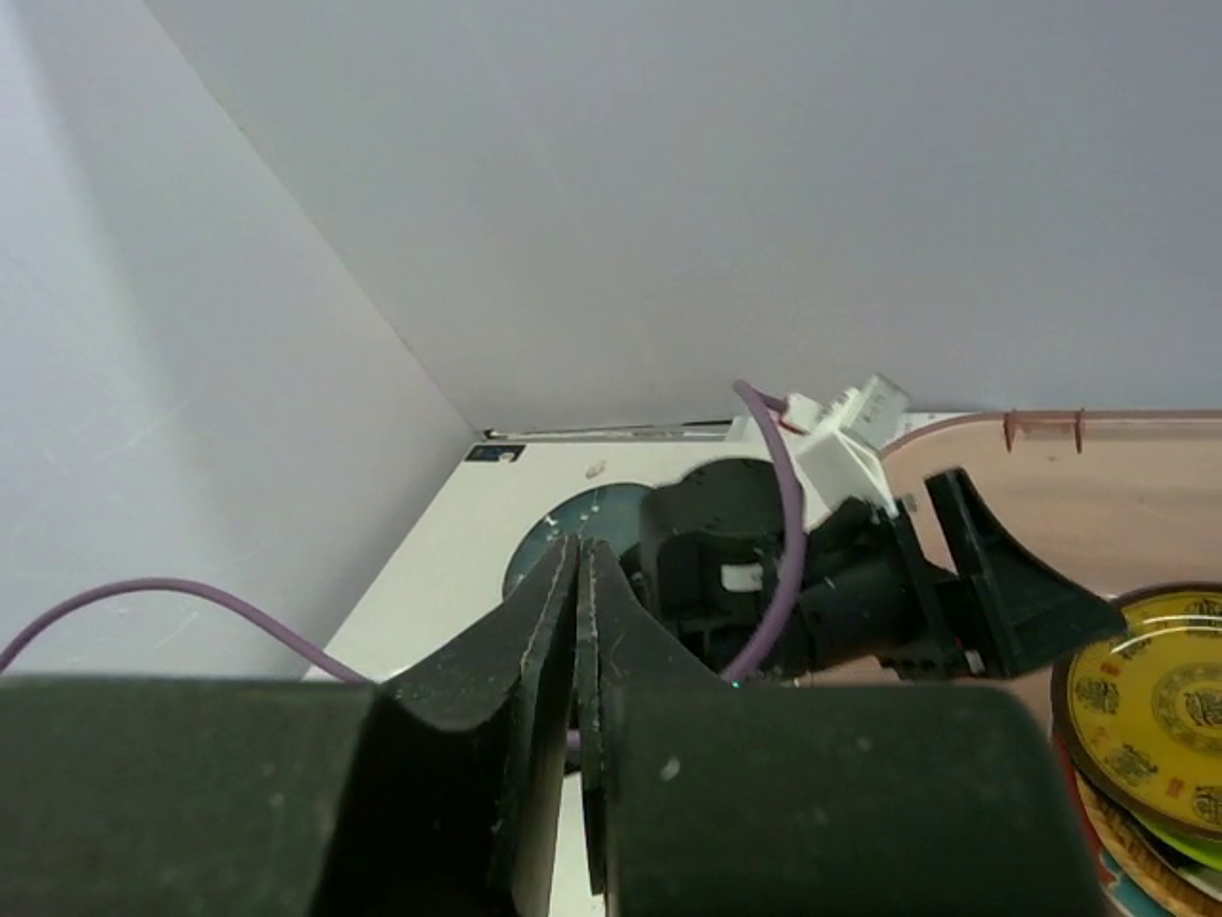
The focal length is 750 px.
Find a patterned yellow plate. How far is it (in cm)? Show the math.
Location: (1138, 696)
Endpoints: (1137, 595), (1137, 812)
Size in the image = 812 − 595 = 217 px
Actual size ≈ 12.9 cm
Distance from the camera = focal length × actual size / size in the image = 750 × 12.9 / 217 = 44.6 cm
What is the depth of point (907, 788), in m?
0.031
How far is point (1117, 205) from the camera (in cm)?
55.5
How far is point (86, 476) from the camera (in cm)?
78.1
